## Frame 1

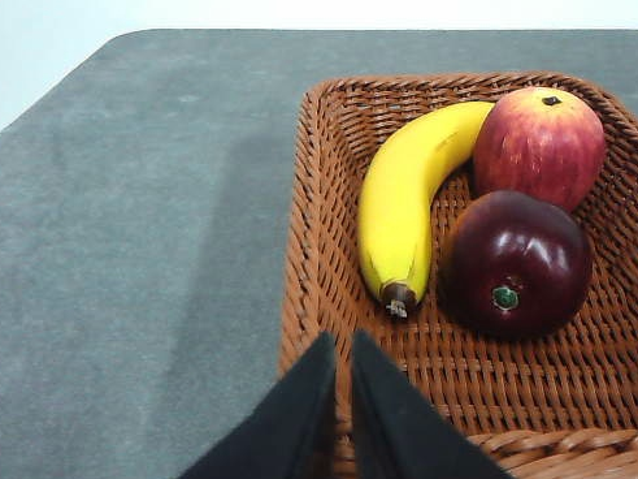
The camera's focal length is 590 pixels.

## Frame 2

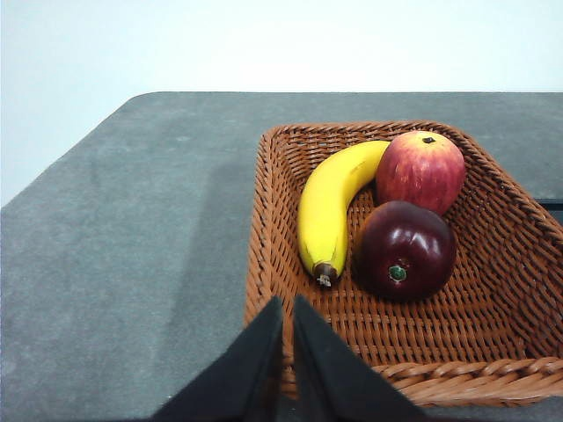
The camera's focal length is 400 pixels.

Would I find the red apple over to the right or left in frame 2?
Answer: right
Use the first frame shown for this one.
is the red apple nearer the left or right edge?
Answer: right
